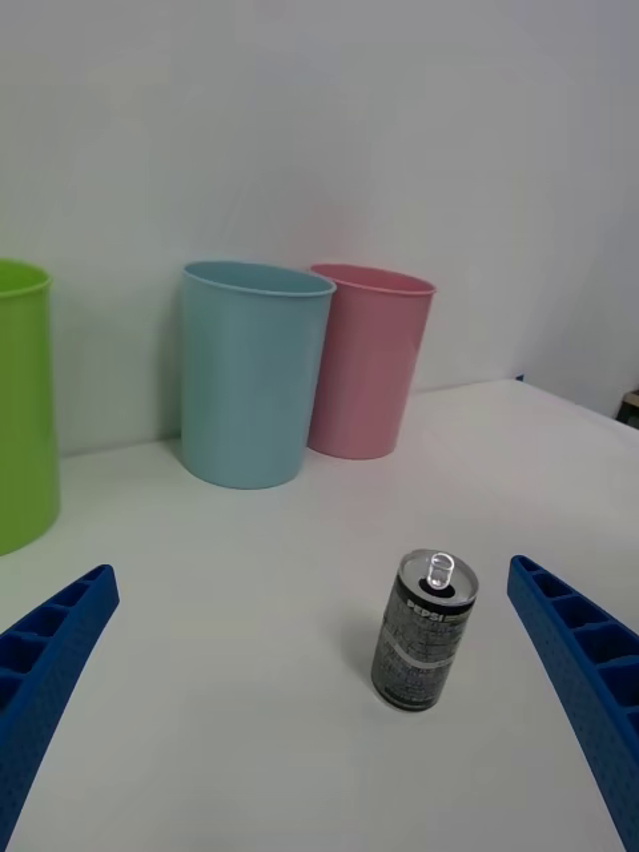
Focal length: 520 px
Which of the can at pixel (429, 605) and the lime green bin at pixel (29, 495) is at the front, depth-wise?
=> the can
Tell me which is bigger: the light blue bin at pixel (252, 356) or the can at pixel (429, 605).
=> the light blue bin
Edge to edge, how wide is the can at pixel (429, 605)?
=> roughly 2.0in
